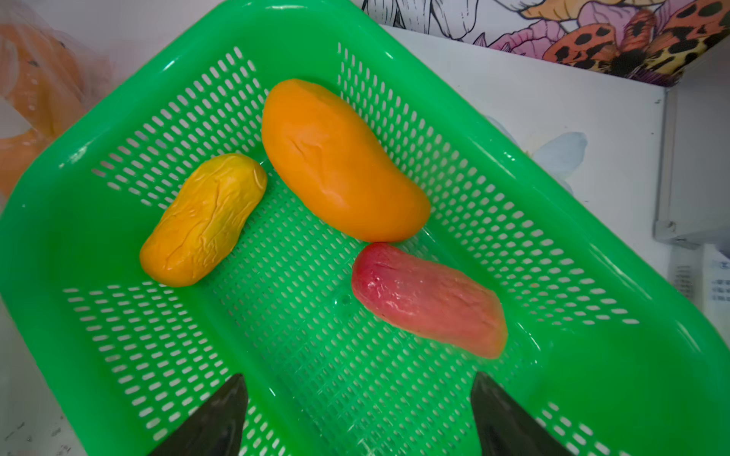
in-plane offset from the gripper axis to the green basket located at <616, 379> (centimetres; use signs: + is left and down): (-15.3, 5.0)
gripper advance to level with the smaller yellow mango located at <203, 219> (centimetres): 12.0
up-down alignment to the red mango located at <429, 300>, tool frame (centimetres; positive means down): 2.5
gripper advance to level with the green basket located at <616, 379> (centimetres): 3.9
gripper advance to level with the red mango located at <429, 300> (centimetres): 7.5
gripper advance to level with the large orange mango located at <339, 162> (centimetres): 12.0
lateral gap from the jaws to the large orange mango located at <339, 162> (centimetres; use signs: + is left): 1.5
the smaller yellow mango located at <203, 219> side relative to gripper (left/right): left
